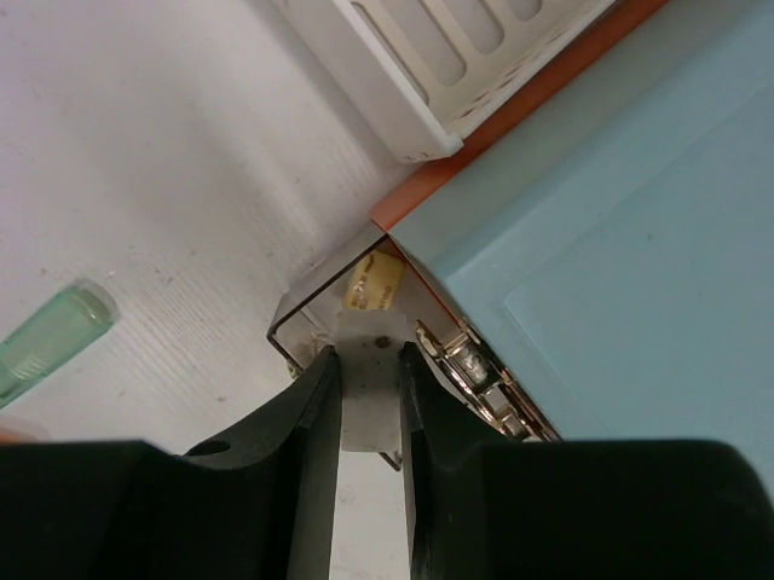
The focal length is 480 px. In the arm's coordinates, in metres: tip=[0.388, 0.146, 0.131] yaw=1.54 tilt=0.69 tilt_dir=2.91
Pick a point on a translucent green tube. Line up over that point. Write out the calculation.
Translucent green tube: pixel (79, 314)
Where the gripper would land: (372, 355)
Offset right in the picture ≈ -0.125 m
Offset up in the picture ≈ -0.003 m
Picture right, in the arm's axes = (cos(yaw), sin(yaw)) = (cos(1.54), sin(1.54)) = (0.031, 1.000)
Picture up, in the arm's axes = (-sin(yaw), cos(yaw)) = (-1.000, 0.031)
Move = offset right × picture right + offset up × picture up = -0.125 × (0.031, 1.000) + (-0.003) × (-1.000, 0.031) = (-0.001, -0.125) m
Target = tip + move = (0.388, 0.146) + (-0.001, -0.125) = (0.387, 0.021) m
Length of the move = √((-0.001)² + (-0.125)²) = 0.125 m
Lined up already (within 0.02 m)? 0.125 ≥ 0.02, so no
